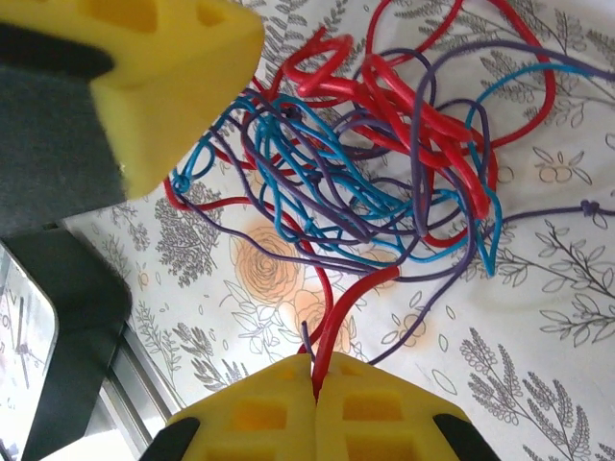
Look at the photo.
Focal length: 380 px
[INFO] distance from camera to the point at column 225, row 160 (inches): 7.4
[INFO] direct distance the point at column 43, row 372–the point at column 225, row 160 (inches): 6.6
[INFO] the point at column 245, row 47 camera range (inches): 2.6
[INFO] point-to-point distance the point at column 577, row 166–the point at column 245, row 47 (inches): 4.2
